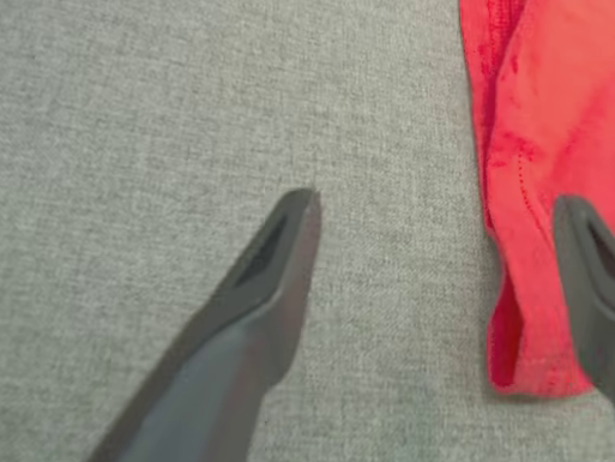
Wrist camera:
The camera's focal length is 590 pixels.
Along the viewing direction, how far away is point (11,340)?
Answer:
12.9 cm
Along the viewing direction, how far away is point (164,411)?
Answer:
7.0 cm
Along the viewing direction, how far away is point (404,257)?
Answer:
15.3 cm
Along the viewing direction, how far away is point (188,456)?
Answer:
6.8 cm
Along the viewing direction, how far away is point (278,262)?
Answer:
8.8 cm
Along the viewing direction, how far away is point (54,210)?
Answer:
14.2 cm
